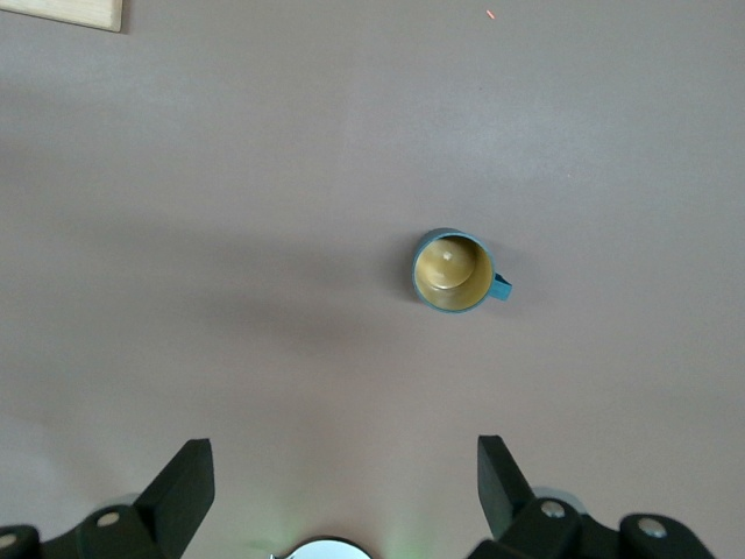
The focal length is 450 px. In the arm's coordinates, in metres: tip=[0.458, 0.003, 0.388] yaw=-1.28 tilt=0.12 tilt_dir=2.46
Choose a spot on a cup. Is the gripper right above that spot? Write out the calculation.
Cup: at (453, 269)
Where the gripper would land: (395, 271)
Error right in the image: about 0.069 m
Error up in the image: about 0.004 m
Image right, in the arm's axes = (cos(yaw), sin(yaw)) = (cos(-1.28), sin(-1.28)) = (0.287, -0.958)
Image up, in the arm's axes = (-sin(yaw), cos(yaw)) = (0.958, 0.287)
Move = error right * image right + error up * image up = 0.069 * (0.287, -0.958) + 0.004 * (0.958, 0.287) = (0.024, -0.065) m
Goal = tip + move = (0.458, 0.003) + (0.024, -0.065) = (0.482, -0.062) m
Distance to move = sqrt(0.024^2 + (-0.065)^2) = 0.069 m
Lined up (within 0.02 m)? 0.069 >= 0.02, so no
